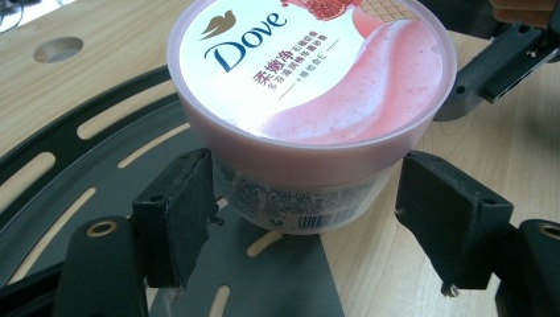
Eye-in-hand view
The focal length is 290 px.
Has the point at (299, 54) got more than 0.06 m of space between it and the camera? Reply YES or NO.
YES
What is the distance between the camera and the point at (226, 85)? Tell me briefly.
0.078 m.
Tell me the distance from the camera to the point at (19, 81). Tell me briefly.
It's about 0.278 m away.
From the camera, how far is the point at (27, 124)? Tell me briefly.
About 0.243 m from the camera.
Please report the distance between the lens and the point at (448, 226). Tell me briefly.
0.074 m from the camera.
